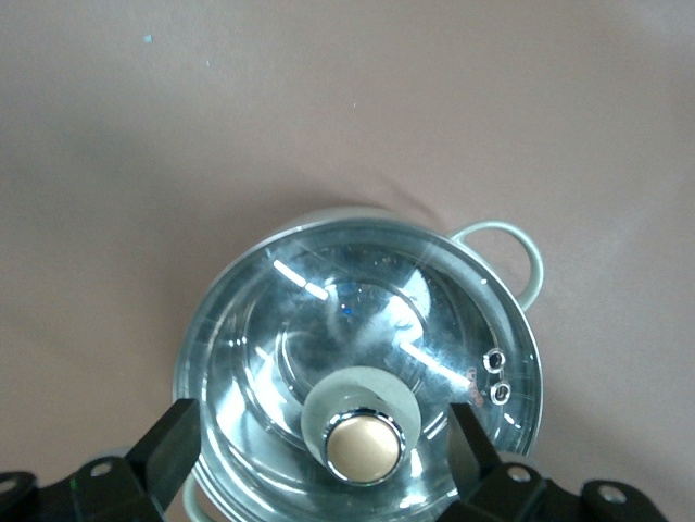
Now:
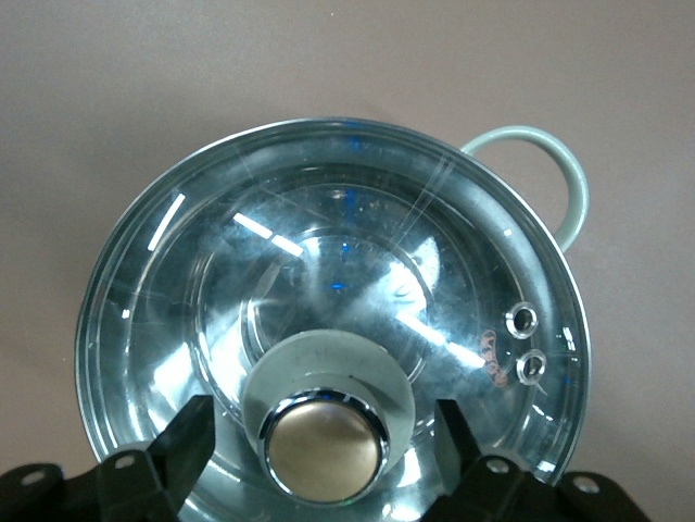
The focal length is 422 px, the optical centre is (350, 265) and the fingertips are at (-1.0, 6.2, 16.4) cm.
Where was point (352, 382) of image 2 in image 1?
[379, 402]
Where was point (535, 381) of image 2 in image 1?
[503, 402]
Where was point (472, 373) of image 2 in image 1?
[459, 395]
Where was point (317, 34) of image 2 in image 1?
[342, 120]
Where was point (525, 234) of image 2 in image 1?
[498, 298]
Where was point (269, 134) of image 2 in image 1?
[323, 227]
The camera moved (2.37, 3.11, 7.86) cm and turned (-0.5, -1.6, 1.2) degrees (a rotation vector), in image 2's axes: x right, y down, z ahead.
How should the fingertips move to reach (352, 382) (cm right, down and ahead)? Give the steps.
Match in image 1: (379, 402)
Lens distortion: small
With the camera's turn undone = (379, 402) rotated by (0.5, 1.6, -1.2) degrees = (394, 398)
Parallax in x = 394 - 352 = 42 px
Pixels from centre = 394 - 350 = 44 px
Depth = (focal length * move right - pixels from centre * move ahead) / parallax = (422 * 2.37 - 44 * 7.86) / 42 = (1000.14 - 345.84) / 42 = 654.3 / 42 = 15.6 cm
Right of the camera = (x - centre x) * depth / focal length = (352 - 350) * 15.6 / 422 = 0.1 cm
Down from the camera = (y - centre y) * depth / focal length = (382 - 265) * 15.6 / 422 = 4.3 cm
From the fingertips = (right, down, depth) - fingertips = (0.1, 4.3, 15.6) - (-1.0, 6.2, 16.4) = (1.1, -1.9, -0.8) cm
Between the fingers? no
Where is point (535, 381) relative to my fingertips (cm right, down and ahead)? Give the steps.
Match in image 1: (503, 402)
Lens distortion: small
With the camera's turn undone = (503, 402) rotated by (0.5, 1.6, -1.2) degrees = (519, 396)
Parallax in x = 519 - 535 = -16 px
Pixels from centre = 519 - 350 = 169 px
Depth = (focal length * move right - pixels from centre * move ahead) / parallax = (422 * 2.37 - 169 * 7.86) / (-16) = (1000.14 - 1328.34) / (-16) = -328.2 / (-16) = 20.5 cm
Right of the camera = (x - centre x) * depth / focal length = (535 - 350) * 20.5 / 422 = 9.0 cm
Down from the camera = (y - centre y) * depth / focal length = (381 - 265) * 20.5 / 422 = 5.6 cm
From the fingertips = (right, down, depth) - fingertips = (9.0, 5.6, 20.5) - (-1.0, 6.2, 16.4) = (10.0, -0.6, 4.1) cm
Between the fingers? no
